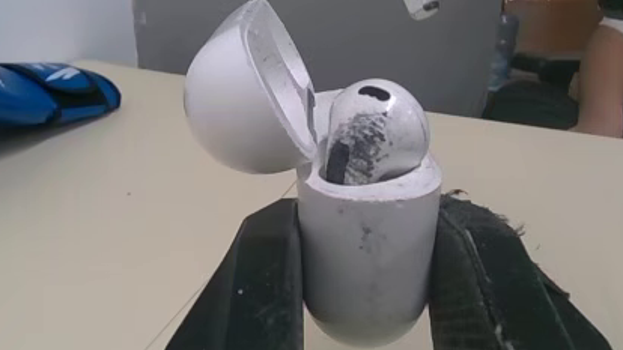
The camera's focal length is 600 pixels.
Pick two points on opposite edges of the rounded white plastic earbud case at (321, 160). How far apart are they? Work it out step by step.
Real size ≈ 5.0 cm
Edges: (229, 18), (420, 311)
Size in the image = sqrt((420 - 229)^2 + (311 - 18)^2) = 350 px
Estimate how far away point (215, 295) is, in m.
0.070
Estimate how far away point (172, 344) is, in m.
0.065
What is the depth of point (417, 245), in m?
0.080
